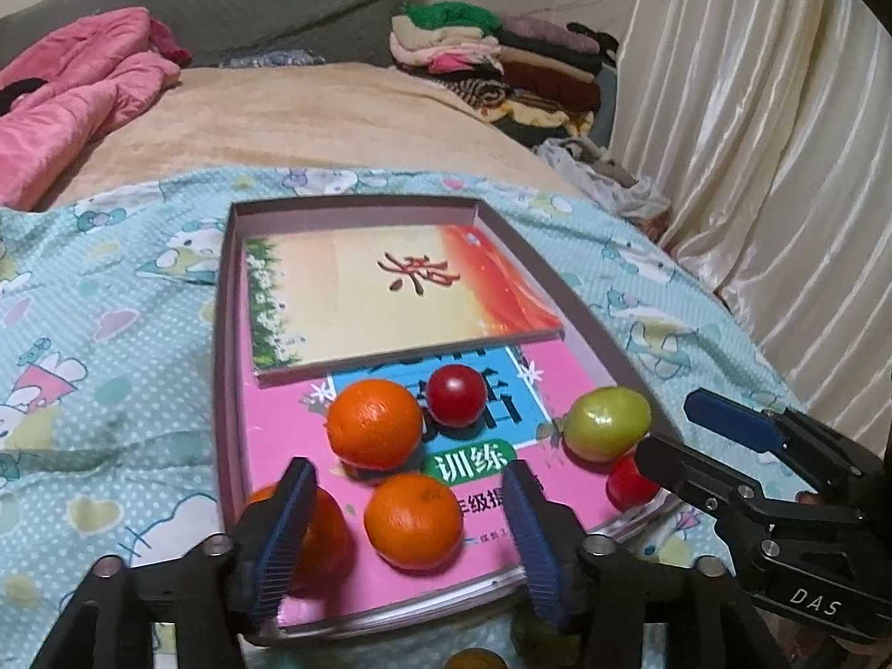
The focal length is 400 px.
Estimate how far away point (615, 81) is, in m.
1.26
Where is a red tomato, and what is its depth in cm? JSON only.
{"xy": [457, 394], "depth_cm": 18.9}
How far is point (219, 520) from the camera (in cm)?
12.3
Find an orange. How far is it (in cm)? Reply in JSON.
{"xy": [415, 520], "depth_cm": 13.9}
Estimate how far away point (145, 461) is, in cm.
15.4
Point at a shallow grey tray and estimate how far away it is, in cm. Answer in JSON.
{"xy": [225, 375], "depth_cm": 18.3}
